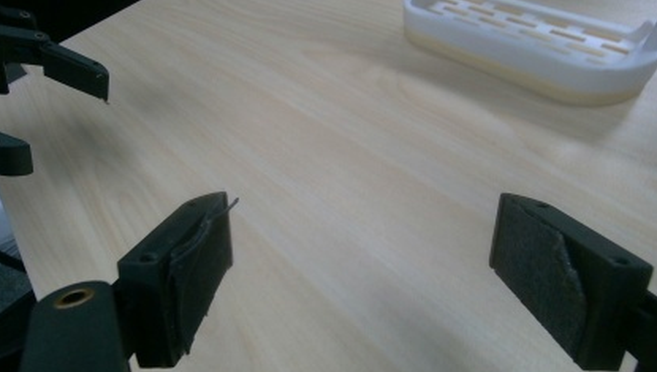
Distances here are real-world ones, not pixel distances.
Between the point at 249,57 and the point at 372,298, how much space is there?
235 millimetres

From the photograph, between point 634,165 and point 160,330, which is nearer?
point 160,330

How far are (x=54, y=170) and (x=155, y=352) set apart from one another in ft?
0.85

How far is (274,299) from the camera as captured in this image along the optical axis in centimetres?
16.3

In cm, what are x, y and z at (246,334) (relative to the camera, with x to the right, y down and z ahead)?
(-3.7, 6.8, 15.6)

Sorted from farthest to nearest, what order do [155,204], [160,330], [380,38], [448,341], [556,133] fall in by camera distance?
1. [380,38]
2. [155,204]
3. [556,133]
4. [448,341]
5. [160,330]

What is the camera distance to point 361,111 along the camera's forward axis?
0.758ft

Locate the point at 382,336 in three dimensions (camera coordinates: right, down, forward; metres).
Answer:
(0.023, 0.064, 0.145)

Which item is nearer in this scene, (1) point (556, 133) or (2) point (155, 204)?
(1) point (556, 133)

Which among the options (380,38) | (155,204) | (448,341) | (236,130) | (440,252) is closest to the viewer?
(448,341)

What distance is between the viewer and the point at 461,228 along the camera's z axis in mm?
167

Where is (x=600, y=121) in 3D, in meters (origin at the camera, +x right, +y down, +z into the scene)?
(0.151, -0.036, 0.189)

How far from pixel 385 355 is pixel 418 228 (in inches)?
2.42

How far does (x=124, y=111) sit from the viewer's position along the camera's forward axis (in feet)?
0.94

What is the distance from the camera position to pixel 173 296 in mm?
66

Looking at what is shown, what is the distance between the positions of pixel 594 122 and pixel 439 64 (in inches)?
4.04

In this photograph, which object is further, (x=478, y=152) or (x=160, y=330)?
(x=478, y=152)

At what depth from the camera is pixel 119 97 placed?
0.30 metres

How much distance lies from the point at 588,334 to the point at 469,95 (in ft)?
0.59

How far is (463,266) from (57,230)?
243 millimetres

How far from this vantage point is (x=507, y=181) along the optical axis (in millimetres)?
178

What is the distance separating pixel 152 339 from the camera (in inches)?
2.59

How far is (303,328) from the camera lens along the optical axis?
0.15 metres
